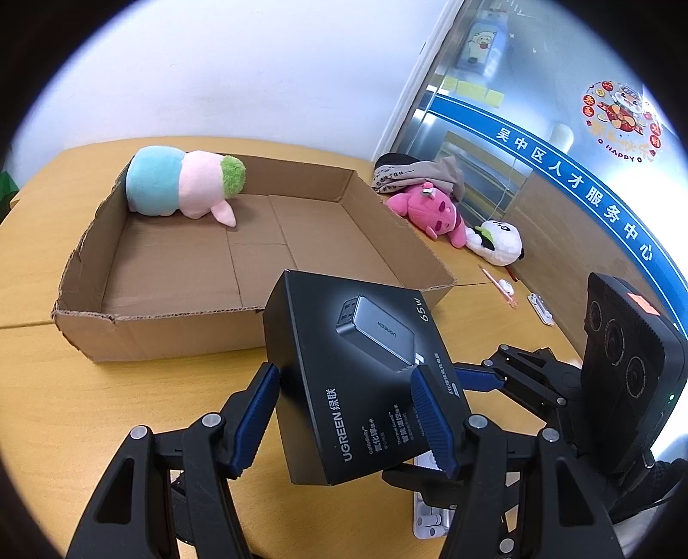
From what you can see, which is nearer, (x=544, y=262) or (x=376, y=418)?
(x=376, y=418)

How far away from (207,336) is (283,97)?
851 millimetres

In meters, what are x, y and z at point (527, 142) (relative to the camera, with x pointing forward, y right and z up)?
(0.566, 0.574, 0.484)

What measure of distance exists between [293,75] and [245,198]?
0.58 m

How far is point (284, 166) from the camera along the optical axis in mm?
425

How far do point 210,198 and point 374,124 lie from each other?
0.84 m

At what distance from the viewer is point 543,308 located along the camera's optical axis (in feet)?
1.85

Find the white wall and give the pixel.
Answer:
(258, 64)

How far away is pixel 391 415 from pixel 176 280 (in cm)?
26.5

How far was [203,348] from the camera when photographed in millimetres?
196

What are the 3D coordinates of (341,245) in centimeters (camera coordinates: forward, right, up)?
(41.6, -0.4, 8.3)

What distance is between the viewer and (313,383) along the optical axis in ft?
0.32

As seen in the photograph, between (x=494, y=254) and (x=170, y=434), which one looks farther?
(x=494, y=254)

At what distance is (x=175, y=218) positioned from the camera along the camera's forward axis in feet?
1.03

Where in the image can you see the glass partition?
(537, 86)

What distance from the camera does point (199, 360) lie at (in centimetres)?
21.1

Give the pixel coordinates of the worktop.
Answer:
(64, 408)

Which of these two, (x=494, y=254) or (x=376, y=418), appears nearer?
(x=376, y=418)

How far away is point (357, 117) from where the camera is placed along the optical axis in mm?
823

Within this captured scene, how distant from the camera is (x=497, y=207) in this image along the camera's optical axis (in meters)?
0.73
